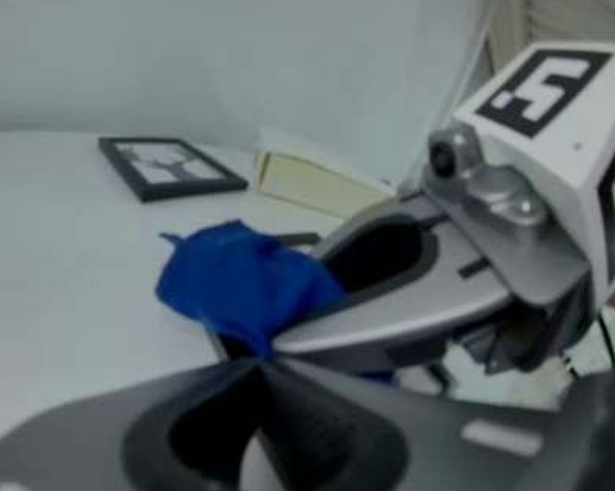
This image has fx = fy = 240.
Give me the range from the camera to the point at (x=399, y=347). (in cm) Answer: 8.6 centimetres
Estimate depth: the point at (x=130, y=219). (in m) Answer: 0.169 metres
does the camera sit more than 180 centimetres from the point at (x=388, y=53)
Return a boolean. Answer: False
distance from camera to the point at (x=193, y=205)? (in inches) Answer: 9.1 inches
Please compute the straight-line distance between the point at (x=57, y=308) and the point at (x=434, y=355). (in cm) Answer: 19.0 centimetres
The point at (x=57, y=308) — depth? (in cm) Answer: 8.4 centimetres
